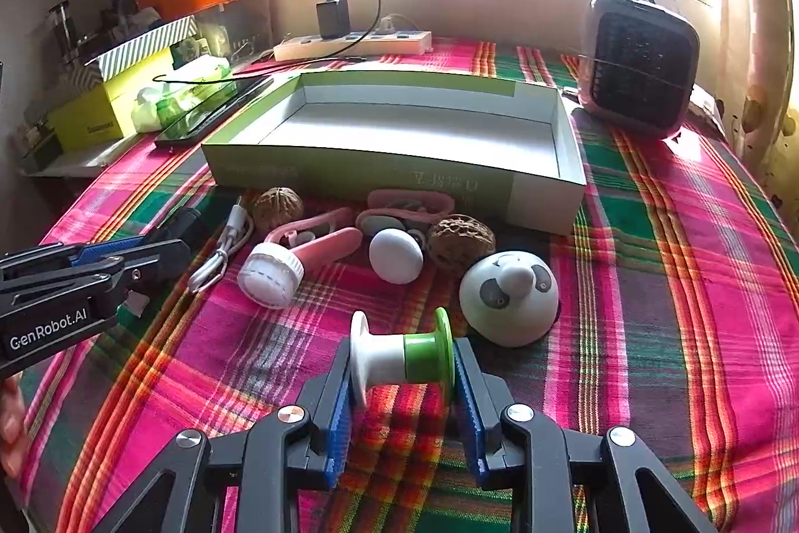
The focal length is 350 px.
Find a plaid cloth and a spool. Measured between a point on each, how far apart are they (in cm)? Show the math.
Plaid cloth: pixel (676, 253), depth ≈ 16.3 cm
Spool: pixel (414, 356), depth ≈ 10.4 cm
Gap in the image plane ≈ 16.9 cm
Depth gap = 16.3 - 10.4 = 5.9 cm
Straight-line distance = √(gap in the image plane² + depth gap²) = √(16.9² + 5.9²) = 17.9 cm
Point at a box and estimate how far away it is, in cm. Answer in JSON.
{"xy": [488, 141], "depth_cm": 24.2}
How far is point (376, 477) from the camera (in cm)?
10.3
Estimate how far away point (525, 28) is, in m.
0.48
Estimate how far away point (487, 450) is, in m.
0.07
